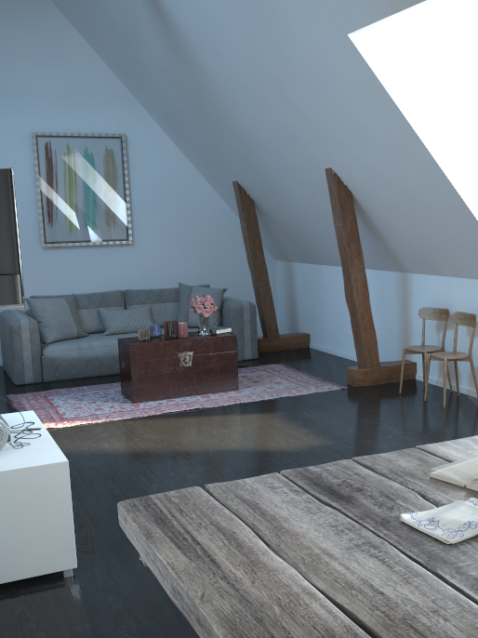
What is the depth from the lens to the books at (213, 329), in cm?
729.7
